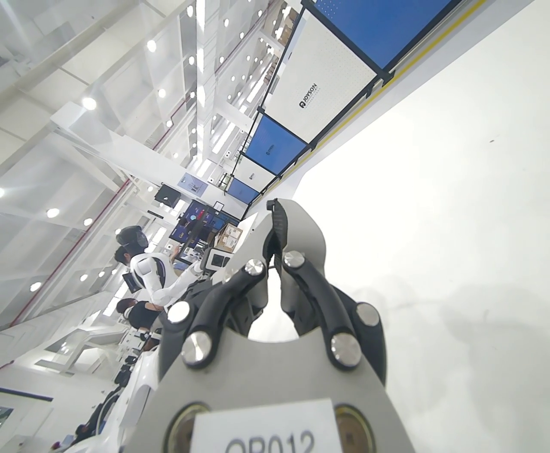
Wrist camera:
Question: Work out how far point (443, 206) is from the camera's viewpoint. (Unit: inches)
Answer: Along the camera's viewing axis, point (443, 206) is 9 in out.

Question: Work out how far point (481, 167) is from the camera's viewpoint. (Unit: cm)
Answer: From the viewpoint of this photo, point (481, 167) is 20 cm away.

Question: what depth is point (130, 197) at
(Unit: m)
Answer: Point (130, 197) appears at a camera distance of 4.49 m.

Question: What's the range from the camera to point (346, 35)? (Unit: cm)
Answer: In this image, the depth of point (346, 35) is roughly 161 cm.

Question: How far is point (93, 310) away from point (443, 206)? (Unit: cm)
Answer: Measured in 3D, the distance from point (93, 310) to point (443, 206) is 673 cm.

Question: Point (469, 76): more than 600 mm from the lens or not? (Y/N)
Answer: N

